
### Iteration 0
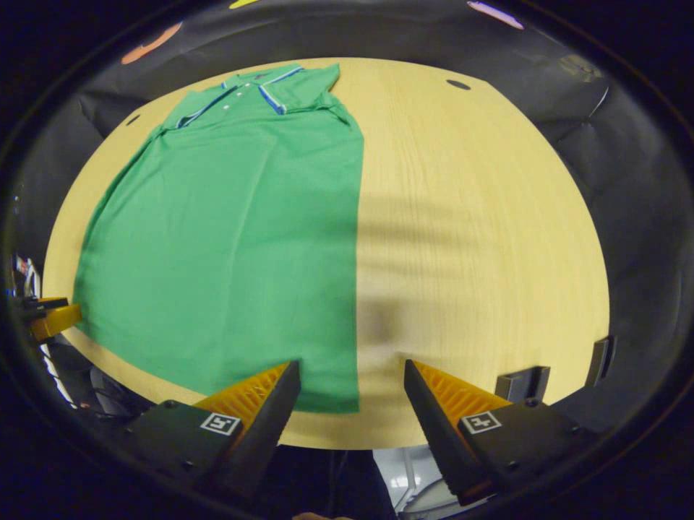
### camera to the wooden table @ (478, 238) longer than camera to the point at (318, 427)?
Yes

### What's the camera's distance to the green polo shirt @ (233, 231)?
Approx. 17.1 cm

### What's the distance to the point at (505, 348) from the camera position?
Approx. 14.5 cm


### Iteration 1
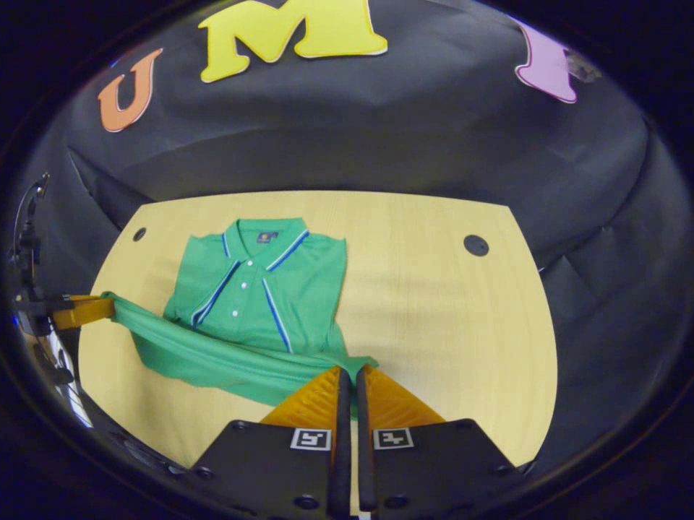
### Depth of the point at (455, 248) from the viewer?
Approx. 39.7 cm

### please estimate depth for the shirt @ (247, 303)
Approx. 33.5 cm

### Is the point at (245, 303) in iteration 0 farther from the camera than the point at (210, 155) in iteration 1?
No

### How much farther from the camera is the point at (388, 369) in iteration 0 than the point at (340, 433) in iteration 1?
7.7 cm

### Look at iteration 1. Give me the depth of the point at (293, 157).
Approx. 42.7 cm

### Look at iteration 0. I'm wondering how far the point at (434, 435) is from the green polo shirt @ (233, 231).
Approx. 20.1 cm

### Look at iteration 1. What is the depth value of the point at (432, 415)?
Approx. 7.5 cm

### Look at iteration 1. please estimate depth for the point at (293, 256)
Approx. 39.6 cm

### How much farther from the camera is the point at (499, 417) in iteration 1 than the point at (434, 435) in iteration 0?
13.6 cm

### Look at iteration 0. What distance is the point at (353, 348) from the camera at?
Approx. 14.7 cm

